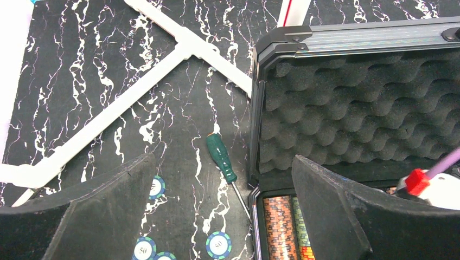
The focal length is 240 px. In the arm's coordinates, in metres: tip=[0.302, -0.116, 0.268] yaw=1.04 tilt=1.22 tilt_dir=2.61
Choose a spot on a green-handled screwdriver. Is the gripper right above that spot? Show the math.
Green-handled screwdriver: pixel (217, 150)
Going straight down, the gripper lands at: (224, 195)
Gap right in the picture ≈ -0.011 m
Gap up in the picture ≈ 0.071 m
Picture right, in the arm's axes = (cos(yaw), sin(yaw)) = (cos(1.04), sin(1.04)) = (0.506, 0.862)
Picture up, in the arm's axes = (-sin(yaw), cos(yaw)) = (-0.862, 0.506)
Move = gap right × picture right + gap up × picture up = -0.011 × (0.506, 0.862) + 0.071 × (-0.862, 0.506) = (-0.067, 0.026) m
Target = tip + move = (0.302, -0.116) + (-0.067, 0.026) = (0.235, -0.090) m
Length of the move = √((-0.067)² + 0.026²) = 0.072 m
Lined up (within 0.02 m)? 0.072 ≥ 0.02, so no
